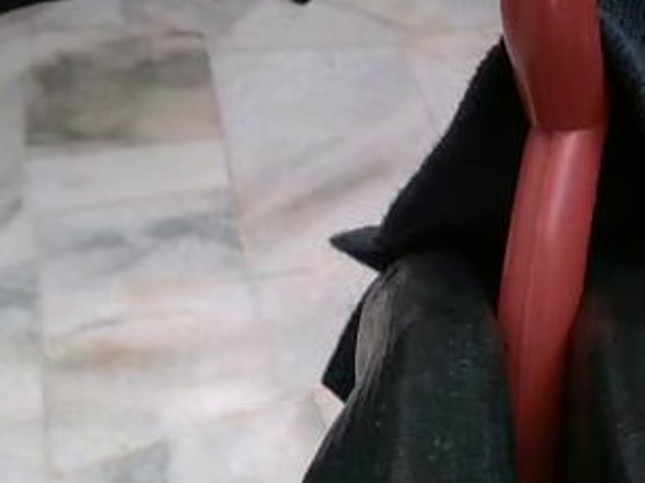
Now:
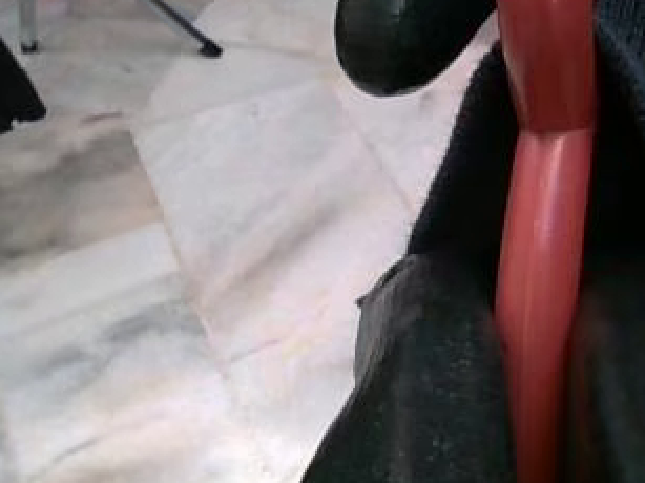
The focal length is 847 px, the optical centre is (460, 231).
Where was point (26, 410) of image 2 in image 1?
[60, 279]
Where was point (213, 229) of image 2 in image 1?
[268, 158]
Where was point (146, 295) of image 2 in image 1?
[193, 201]
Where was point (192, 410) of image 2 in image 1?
[215, 313]
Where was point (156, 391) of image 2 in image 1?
[186, 289]
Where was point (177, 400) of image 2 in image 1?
[204, 301]
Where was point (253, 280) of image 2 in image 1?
[296, 211]
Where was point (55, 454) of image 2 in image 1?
[80, 324]
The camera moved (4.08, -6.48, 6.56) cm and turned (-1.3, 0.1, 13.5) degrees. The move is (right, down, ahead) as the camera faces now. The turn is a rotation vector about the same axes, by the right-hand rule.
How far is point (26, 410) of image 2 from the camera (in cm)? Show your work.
In image 1: (60, 279)
Lens distortion: small
Without the rotation = (60, 279) rotated by (1.3, -0.1, -13.5) degrees = (79, 352)
Shift in y = 352 - 410 = -58 px
Pixels from centre = 352 - 231 = 121 px
Depth = (focal length * move down - pixels from centre * move ahead) / shift = (847 * (-6.48) - 121 * 6.56) / (-58) = (-5488.56 - 793.76) / (-58) = -6282.32 / (-58) = 108.3 cm
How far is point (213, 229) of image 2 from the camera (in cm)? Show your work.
In image 1: (268, 158)
Lens distortion: small
Without the rotation = (268, 158) rotated by (1.3, -0.1, -13.5) degrees = (252, 186)
Shift in y = 186 - 229 = -43 px
Pixels from centre = 186 - 231 = -45 px
Depth = (focal length * move down - pixels from centre * move ahead) / shift = (847 * (-6.48) - (-45) * 6.56) / (-43) = (-5488.56 - (-295.2)) / (-43) = -5193.36 / (-43) = 120.8 cm
